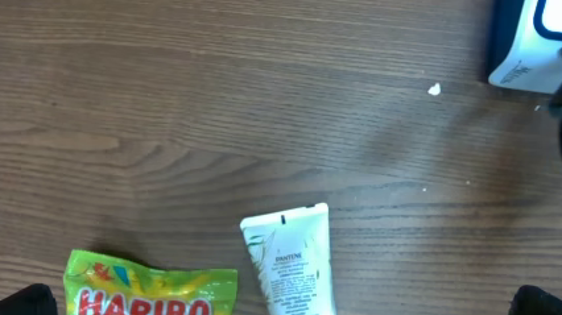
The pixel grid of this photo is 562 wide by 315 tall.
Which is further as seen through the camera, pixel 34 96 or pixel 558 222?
pixel 34 96

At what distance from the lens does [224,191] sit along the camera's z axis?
38.6 centimetres

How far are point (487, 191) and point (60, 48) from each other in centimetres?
41.6

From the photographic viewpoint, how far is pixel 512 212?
372mm

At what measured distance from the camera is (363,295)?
0.37m

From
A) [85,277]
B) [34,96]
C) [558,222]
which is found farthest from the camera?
[34,96]

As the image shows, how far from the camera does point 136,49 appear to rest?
0.40 meters

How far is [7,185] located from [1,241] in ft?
0.17

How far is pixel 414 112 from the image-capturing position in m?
0.38

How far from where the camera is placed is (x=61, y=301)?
0.39 m

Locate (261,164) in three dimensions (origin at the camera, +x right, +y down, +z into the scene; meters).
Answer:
(-0.017, 0.006, 0.387)

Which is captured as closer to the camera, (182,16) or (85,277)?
(85,277)

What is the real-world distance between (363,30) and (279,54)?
0.08 metres

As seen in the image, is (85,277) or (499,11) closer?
(85,277)

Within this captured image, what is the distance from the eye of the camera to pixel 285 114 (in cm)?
39.0

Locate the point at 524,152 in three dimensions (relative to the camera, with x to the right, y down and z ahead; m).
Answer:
(0.213, -0.005, 0.376)

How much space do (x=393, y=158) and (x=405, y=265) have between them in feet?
0.31

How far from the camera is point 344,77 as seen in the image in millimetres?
390

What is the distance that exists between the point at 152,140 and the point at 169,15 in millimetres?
120

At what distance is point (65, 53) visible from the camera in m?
0.41

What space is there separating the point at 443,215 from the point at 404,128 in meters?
0.08

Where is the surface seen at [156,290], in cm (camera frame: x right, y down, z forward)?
(-10.6, 11.3, 36.1)

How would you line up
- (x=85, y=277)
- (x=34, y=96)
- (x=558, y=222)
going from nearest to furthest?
(x=85, y=277)
(x=558, y=222)
(x=34, y=96)
